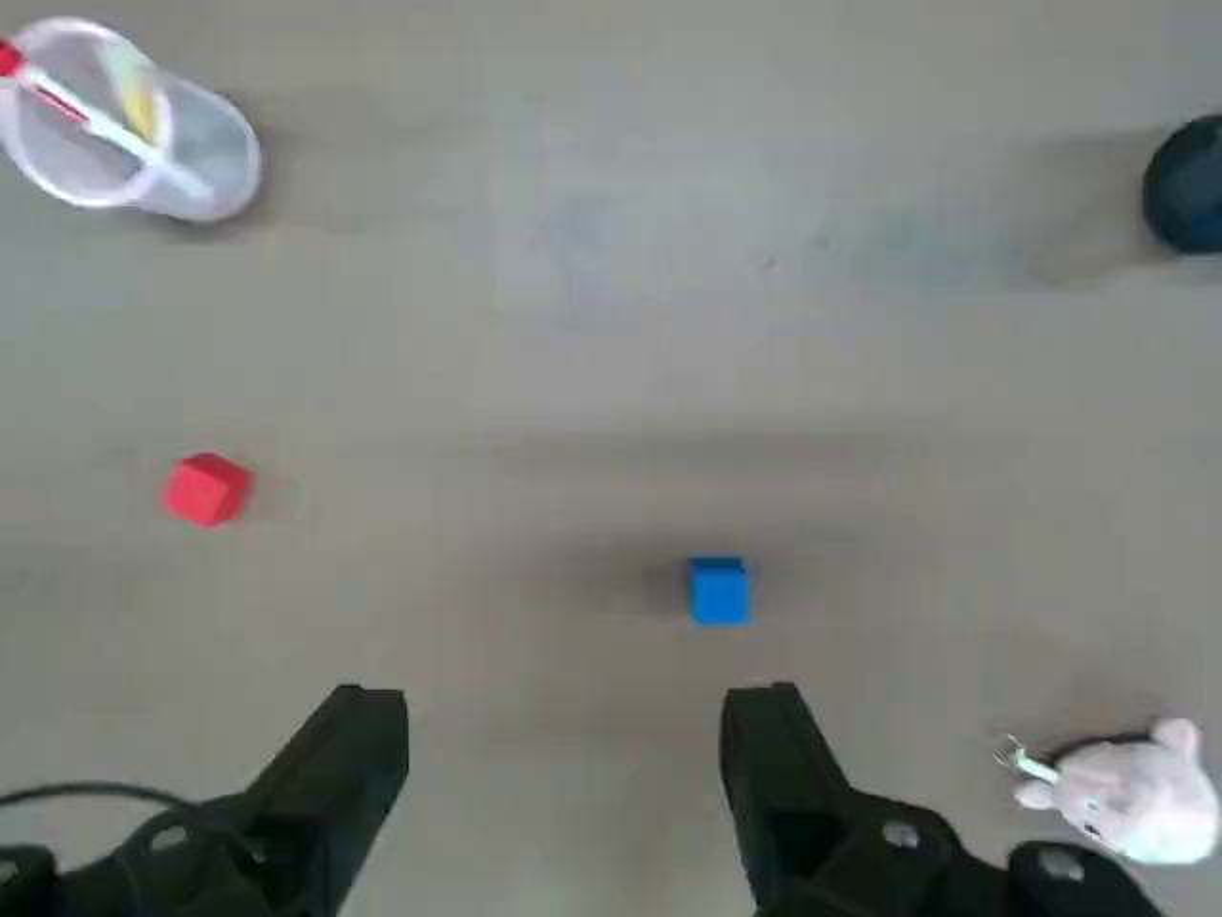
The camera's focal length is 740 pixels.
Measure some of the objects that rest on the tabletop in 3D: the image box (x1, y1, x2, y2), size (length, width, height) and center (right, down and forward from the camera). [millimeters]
1. blue cube: [687, 556, 748, 627]; [37, 36, 37]; [70, 85, 490] mm
2. red cube: [164, 453, 252, 527]; [40, 36, 34]; [-269, 20, 496] mm

